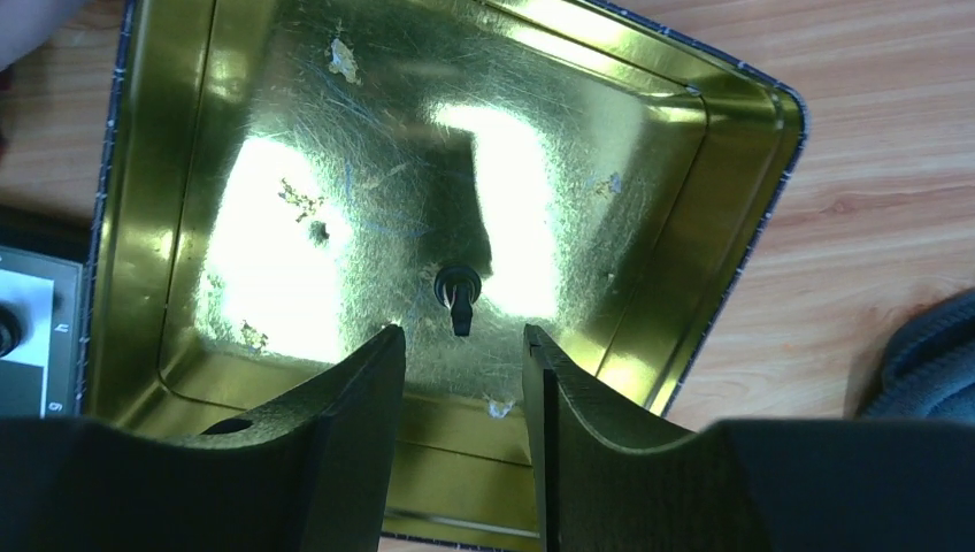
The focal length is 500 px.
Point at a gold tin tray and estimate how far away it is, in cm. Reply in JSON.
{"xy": [363, 143], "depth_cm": 16.8}
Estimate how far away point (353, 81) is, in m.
0.161
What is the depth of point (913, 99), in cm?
19.0
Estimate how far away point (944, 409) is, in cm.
20.6
